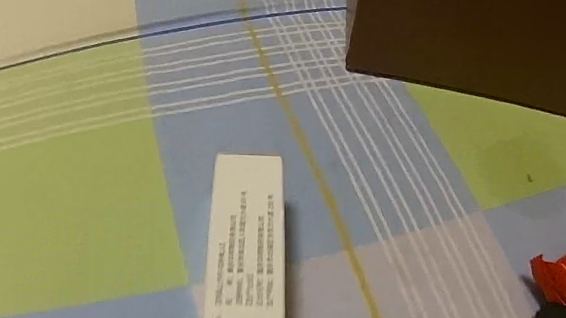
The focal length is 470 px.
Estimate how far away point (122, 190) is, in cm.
21.8
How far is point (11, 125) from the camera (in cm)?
23.5
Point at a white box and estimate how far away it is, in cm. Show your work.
Location: (248, 282)
Edge pixels: (203, 304), (285, 308)
Size in the image = sqrt((285 - 203)**2 + (308 - 304)**2) = 82 px
Real size ~ 2.6 cm
Distance = focal length * real size / size in the image = 470 * 2.6 / 82 = 14.9 cm
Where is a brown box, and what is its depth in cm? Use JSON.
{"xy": [530, 23], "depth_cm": 21.4}
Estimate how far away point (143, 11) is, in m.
0.292
